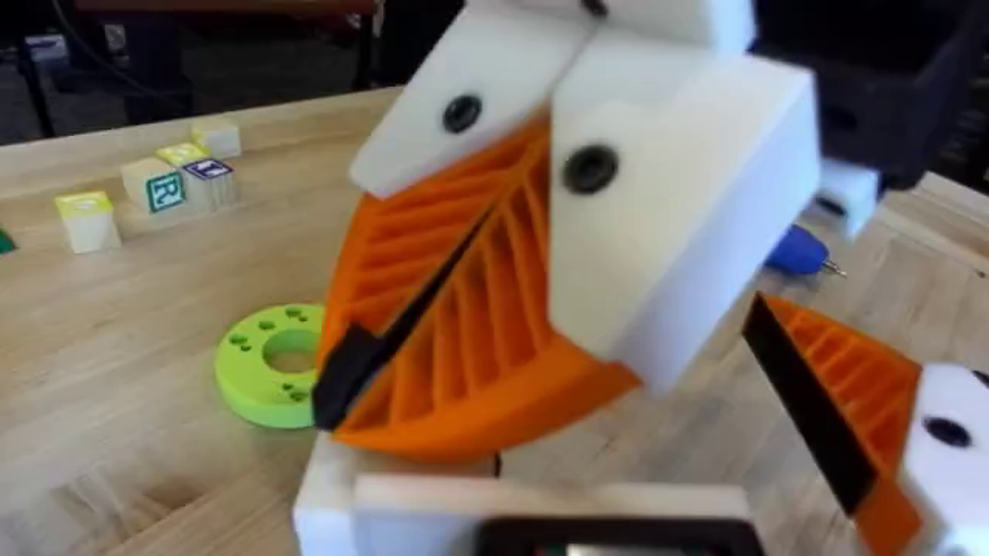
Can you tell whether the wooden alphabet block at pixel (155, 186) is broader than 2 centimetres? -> Yes.
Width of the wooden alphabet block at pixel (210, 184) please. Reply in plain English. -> I'd put it at 4 centimetres.
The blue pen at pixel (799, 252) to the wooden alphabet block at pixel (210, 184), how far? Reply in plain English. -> Close to 55 centimetres.
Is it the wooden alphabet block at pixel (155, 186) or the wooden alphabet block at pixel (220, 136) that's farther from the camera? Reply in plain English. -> I think the wooden alphabet block at pixel (220, 136).
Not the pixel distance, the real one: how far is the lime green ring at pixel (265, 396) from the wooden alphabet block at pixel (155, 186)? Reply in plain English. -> My estimate is 24 centimetres.
